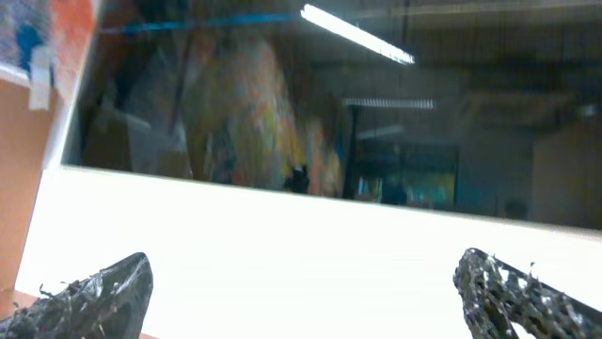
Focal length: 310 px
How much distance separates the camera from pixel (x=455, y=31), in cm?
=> Roughly 145.2 cm.
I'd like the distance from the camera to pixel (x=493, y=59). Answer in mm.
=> Roughly 1340 mm.
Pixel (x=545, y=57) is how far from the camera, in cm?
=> Roughly 127.2 cm.
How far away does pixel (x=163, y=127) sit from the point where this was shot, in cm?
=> Roughly 119.9 cm.
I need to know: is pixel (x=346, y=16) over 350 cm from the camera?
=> No.
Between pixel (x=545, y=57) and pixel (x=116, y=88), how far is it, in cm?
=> Roughly 170.4 cm.
